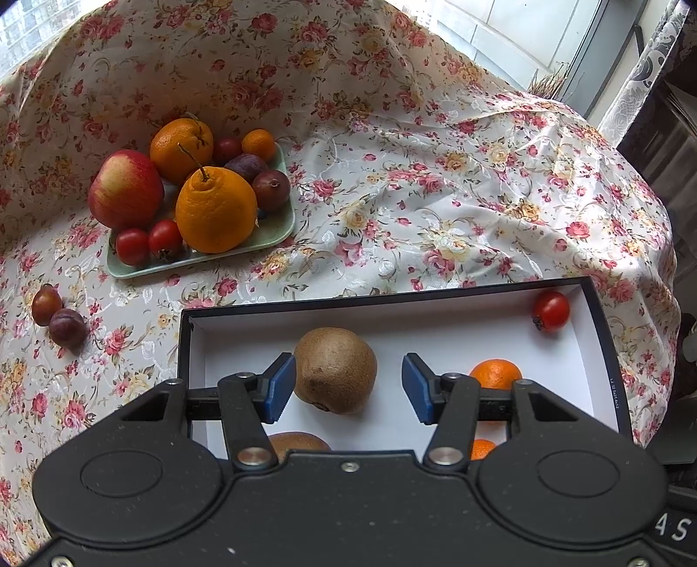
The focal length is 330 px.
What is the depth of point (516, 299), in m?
0.240
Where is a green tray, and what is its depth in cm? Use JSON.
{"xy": [270, 231], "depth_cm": 27.6}
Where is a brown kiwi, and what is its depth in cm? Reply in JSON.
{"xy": [336, 369], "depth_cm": 18.0}
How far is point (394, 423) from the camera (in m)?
0.207
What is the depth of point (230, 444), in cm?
6.4
